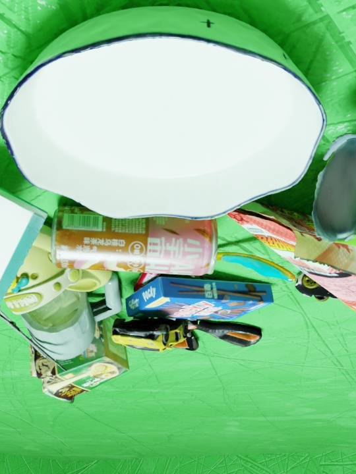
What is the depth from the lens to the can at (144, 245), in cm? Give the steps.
Edge pixels: (51, 235), (217, 247)
Real size across the view ≈ 15.2 cm
Apparent size = √((217 − 51)² + (247 − 235)²) = 166 px
Focal length ≈ 600 px
Depth = focal length × real size ÷ apparent size = 600 × 15.2 ÷ 166 = 54.9 cm
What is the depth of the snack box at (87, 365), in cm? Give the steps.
Edge pixels: (39, 379), (125, 347)
Real size across the view ≈ 12.6 cm
Apparent size = √((125 − 39)² + (379 − 347)²) = 92 px
Depth = focal length × real size ÷ apparent size = 600 × 12.6 ÷ 92 = 82.2 cm
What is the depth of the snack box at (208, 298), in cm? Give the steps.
Edge pixels: (129, 296), (271, 303)
Real size across the view ≈ 16.9 cm
Apparent size = √((271 − 129)² + (303 − 296)²) = 142 px
Depth = focal length × real size ÷ apparent size = 600 × 16.9 ÷ 142 = 71.4 cm
